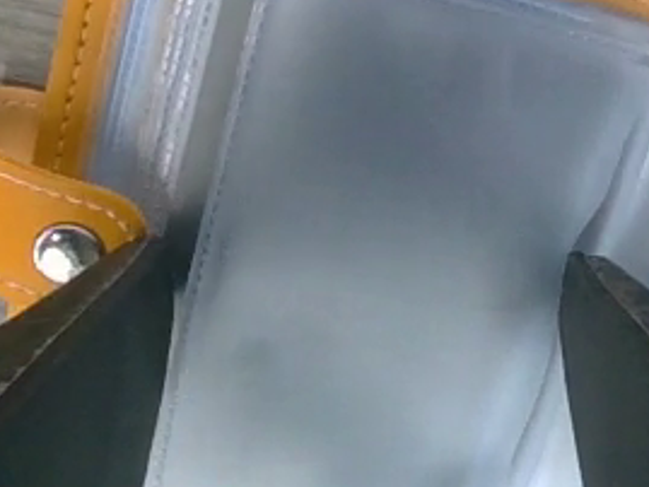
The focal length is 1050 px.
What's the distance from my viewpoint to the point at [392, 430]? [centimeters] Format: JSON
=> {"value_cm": 16.2}
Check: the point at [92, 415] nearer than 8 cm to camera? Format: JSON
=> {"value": false}
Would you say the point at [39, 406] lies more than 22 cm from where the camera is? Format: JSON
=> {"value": false}
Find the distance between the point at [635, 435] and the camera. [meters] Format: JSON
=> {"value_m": 0.104}
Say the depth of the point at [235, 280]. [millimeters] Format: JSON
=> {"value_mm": 157}
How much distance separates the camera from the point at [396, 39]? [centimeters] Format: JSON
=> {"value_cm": 14.1}
